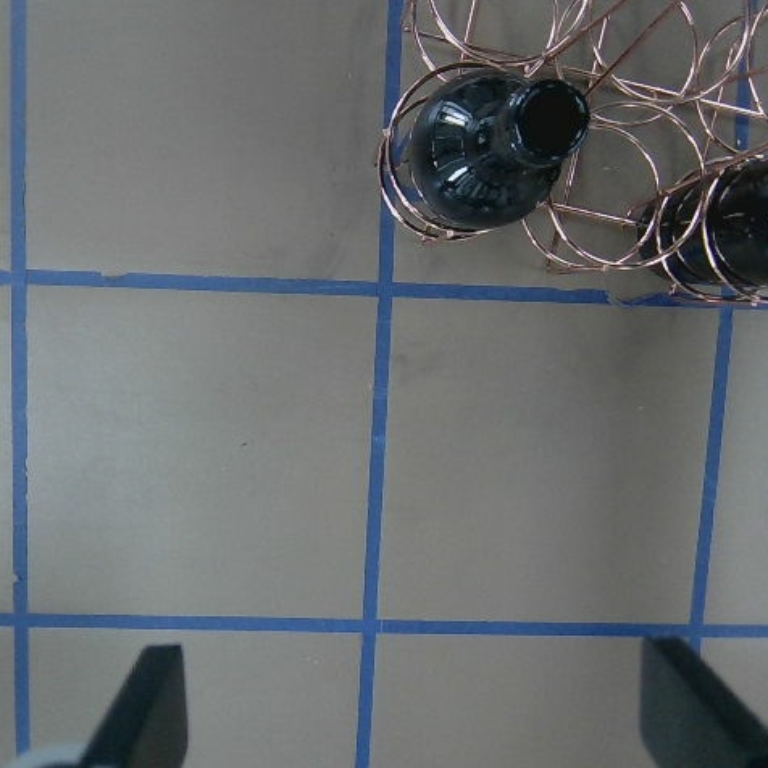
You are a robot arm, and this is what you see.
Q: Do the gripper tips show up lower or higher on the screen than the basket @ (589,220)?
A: lower
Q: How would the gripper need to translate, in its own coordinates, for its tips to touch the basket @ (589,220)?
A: right 147 millimetres, then up 127 millimetres, then forward 362 millimetres
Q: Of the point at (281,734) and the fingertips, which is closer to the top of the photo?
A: the fingertips
